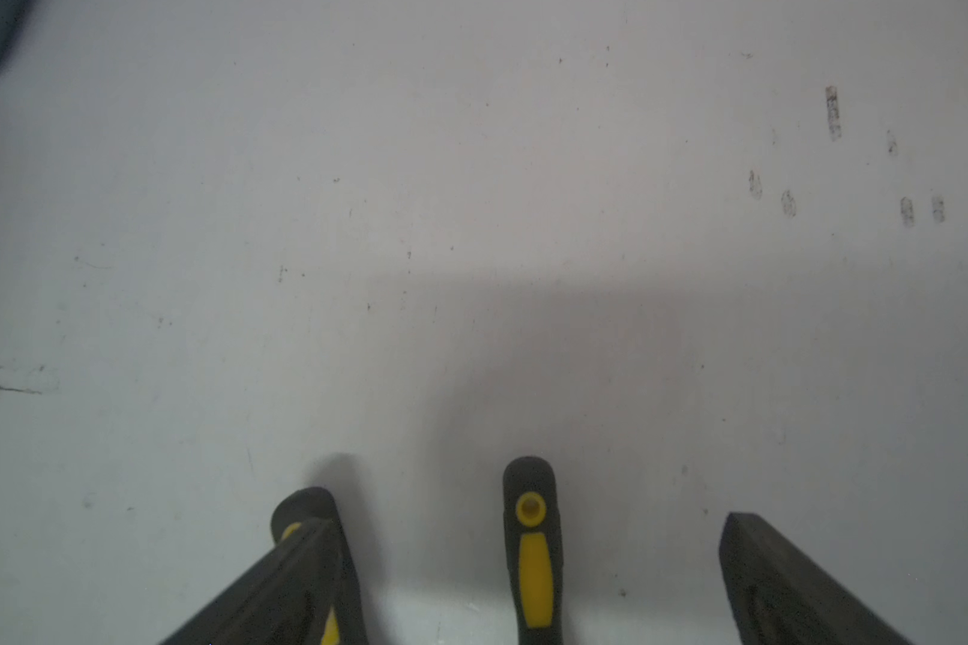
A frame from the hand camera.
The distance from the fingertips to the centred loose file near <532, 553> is 1.8 cm.
